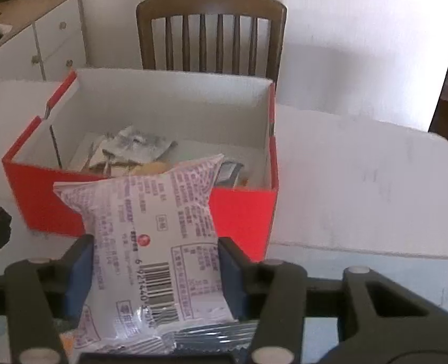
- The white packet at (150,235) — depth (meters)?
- Estimated at 0.134 m.
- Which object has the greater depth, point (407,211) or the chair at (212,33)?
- The chair at (212,33) is farther.
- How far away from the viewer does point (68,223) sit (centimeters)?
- Approximately 40.9 cm.
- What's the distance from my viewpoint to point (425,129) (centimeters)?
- 135.2 cm, roughly.
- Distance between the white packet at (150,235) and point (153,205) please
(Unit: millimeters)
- About 11 mm apart.
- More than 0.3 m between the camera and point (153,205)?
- No.
